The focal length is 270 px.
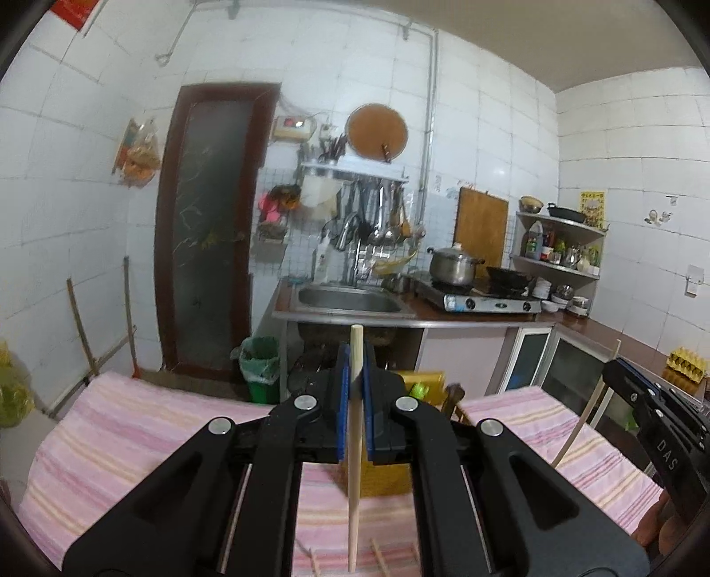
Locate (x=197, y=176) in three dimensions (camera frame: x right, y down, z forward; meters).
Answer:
(-0.910, -0.616, 1.307)

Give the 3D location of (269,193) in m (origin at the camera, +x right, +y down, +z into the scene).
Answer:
(-0.456, -0.475, 1.355)

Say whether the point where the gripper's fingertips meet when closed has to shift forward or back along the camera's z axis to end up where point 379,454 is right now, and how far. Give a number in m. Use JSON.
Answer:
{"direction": "back", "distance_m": 0.070}

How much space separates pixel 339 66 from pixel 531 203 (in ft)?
5.225

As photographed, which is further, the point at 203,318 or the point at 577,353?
the point at 203,318

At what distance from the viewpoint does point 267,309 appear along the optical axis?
5.057 feet

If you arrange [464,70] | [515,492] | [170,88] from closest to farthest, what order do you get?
[515,492] → [170,88] → [464,70]

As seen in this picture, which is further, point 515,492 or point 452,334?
point 452,334

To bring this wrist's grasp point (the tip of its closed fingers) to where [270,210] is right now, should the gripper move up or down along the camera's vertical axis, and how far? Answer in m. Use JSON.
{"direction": "up", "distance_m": 0.425}

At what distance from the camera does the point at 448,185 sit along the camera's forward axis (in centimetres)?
159.2

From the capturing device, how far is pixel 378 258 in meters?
1.549

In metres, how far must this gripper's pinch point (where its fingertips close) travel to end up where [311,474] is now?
0.312

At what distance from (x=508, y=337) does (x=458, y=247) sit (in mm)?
568

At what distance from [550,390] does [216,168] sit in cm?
236.3

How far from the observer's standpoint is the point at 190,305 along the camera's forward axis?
147.4 centimetres

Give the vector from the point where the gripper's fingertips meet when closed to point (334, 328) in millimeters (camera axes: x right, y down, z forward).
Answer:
(-84, 151, 979)

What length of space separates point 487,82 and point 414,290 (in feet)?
5.526

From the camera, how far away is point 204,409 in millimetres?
398

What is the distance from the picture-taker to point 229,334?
1.554 meters

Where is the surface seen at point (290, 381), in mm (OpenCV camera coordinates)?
(-342, 514, 1350)

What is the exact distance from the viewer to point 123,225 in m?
1.202

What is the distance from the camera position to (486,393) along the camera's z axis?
1.403 metres

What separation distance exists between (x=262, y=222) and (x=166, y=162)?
765 mm

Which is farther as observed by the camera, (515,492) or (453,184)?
(453,184)

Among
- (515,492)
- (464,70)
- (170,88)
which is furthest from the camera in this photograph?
(464,70)

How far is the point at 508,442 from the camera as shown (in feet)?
0.174

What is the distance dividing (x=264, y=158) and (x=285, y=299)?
0.821m
